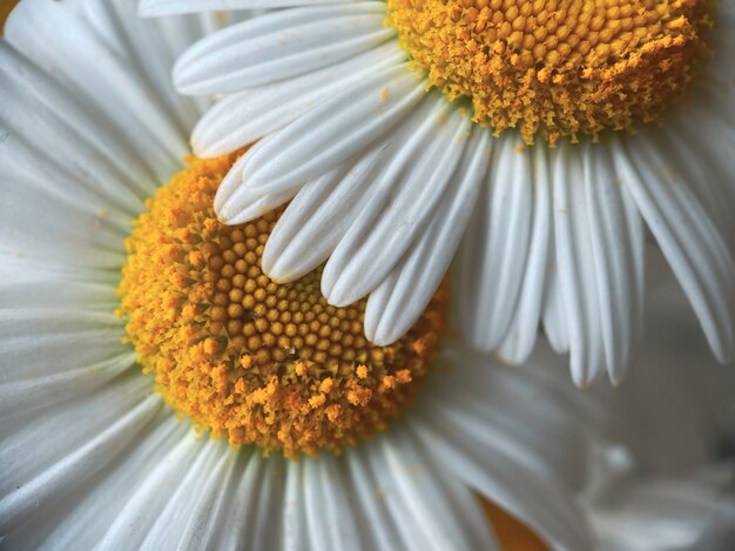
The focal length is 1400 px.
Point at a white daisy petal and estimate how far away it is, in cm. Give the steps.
Pixel: (577, 268)
Endpoints: (565, 143), (586, 383)
Size in the image = sqrt((586 - 565)^2 + (383 - 143)^2) = 241 px
Physical size ≈ 1.2 cm
Depth = focal length * physical size / size in the image = 1400 * 1.2 / 241 = 7.0 cm
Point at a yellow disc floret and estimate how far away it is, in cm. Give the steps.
Pixel: (257, 331)
Endpoints: (128, 240), (384, 423)
Size in the image = sqrt((384 - 128)^2 + (423 - 240)^2) = 315 px
Physical size ≈ 1.6 cm
Depth = focal length * physical size / size in the image = 1400 * 1.6 / 315 = 7.1 cm
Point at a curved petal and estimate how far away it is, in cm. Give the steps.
Pixel: (534, 269)
Endpoints: (518, 363), (546, 152)
Size in the image = sqrt((546 - 518)^2 + (363 - 152)^2) = 213 px
Physical size ≈ 1.1 cm
Depth = focal length * physical size / size in the image = 1400 * 1.1 / 213 = 7.2 cm
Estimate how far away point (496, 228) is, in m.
0.072
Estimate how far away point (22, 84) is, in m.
0.072
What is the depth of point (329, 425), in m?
0.073
